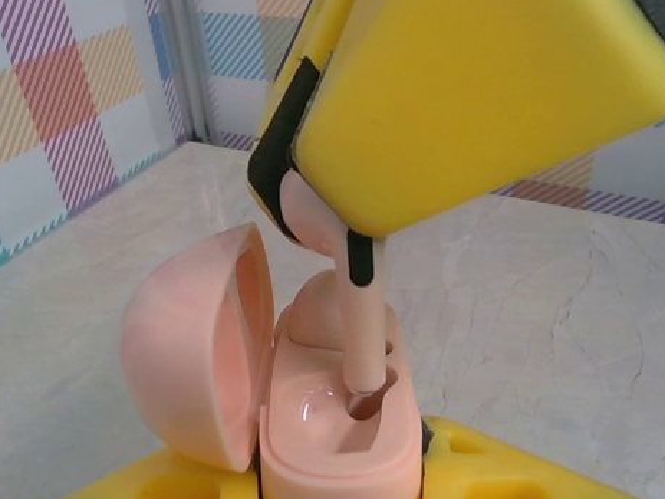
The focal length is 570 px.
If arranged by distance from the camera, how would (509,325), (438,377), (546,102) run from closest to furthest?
(546,102) → (438,377) → (509,325)

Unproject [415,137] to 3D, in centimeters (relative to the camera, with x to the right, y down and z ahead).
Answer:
(0.9, -1.2, 6.1)

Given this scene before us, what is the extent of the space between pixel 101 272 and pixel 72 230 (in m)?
0.097

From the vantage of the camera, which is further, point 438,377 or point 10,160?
point 10,160

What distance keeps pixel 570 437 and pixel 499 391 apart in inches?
2.24

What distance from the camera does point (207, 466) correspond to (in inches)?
2.75

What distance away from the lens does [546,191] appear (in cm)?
69.8

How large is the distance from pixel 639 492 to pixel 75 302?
1.552 ft

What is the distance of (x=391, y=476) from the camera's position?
0.062m

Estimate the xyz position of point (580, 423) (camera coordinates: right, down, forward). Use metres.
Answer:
(0.172, 0.120, 0.387)

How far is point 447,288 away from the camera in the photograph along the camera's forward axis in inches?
20.19

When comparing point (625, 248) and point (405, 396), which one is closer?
point (405, 396)

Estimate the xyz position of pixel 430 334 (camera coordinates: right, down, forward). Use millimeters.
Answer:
(81, 70, 466)

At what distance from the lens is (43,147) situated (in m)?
0.635

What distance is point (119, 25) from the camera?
0.703 m

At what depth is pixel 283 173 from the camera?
79 mm

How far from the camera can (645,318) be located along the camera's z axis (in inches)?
18.43

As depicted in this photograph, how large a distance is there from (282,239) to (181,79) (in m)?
0.360

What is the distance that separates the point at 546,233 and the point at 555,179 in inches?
5.40

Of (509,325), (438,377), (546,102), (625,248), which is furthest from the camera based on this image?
(625,248)

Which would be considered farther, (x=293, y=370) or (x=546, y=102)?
(x=293, y=370)

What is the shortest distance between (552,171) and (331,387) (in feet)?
2.201

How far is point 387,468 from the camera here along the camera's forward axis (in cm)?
6.2
